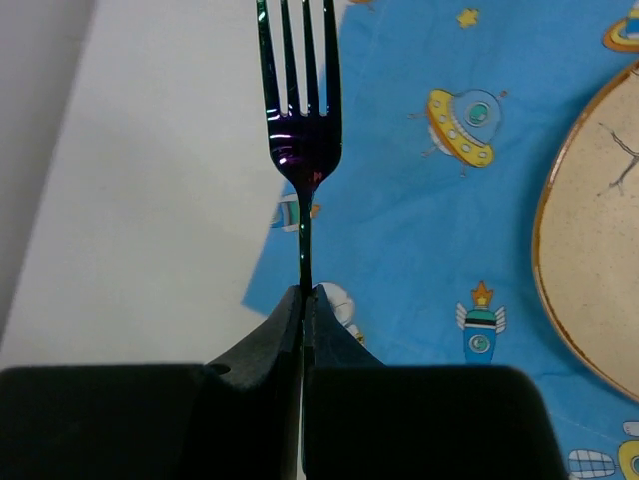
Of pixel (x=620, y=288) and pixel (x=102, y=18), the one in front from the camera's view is pixel (x=620, y=288).
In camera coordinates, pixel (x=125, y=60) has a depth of 34.3 cm.
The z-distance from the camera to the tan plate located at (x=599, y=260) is 20.9 cm.
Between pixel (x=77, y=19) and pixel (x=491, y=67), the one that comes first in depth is pixel (x=491, y=67).
